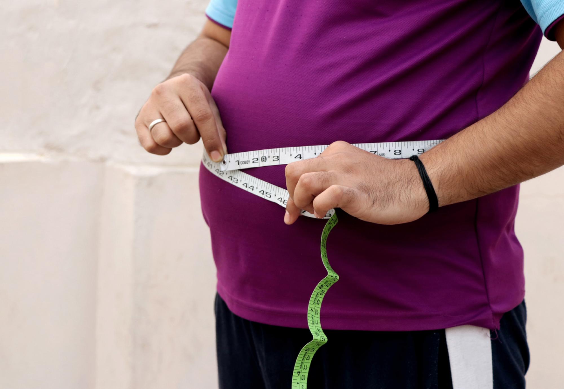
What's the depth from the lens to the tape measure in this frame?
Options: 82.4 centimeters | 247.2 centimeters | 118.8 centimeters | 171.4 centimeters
82.4 centimeters
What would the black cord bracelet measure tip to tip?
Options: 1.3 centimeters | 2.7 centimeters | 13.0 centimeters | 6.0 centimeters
6.0 centimeters
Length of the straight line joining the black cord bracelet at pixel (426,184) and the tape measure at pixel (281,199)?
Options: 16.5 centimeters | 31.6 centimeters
16.5 centimeters
